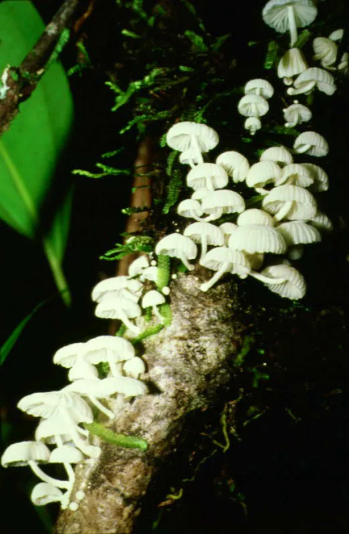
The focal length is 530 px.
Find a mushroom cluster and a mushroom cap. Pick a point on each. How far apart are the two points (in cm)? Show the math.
Mushroom cluster: at (253, 224), depth ≈ 10.3 cm
Mushroom cap: at (56, 405), depth ≈ 10.5 cm
Offset in the image plane ≈ 5.3 cm
Depth offset = 10.5 - 10.3 = 0.2 cm
Total distance = √(offset in the image plane² + depth offset²) = √(5.3² + 0.2²) = 5.3 cm
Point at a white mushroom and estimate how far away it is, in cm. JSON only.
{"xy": [290, 203], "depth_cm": 10.9}
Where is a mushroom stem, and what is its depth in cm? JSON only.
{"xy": [47, 477], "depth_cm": 10.8}
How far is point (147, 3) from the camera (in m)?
0.15
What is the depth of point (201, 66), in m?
0.13
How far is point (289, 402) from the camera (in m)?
0.12
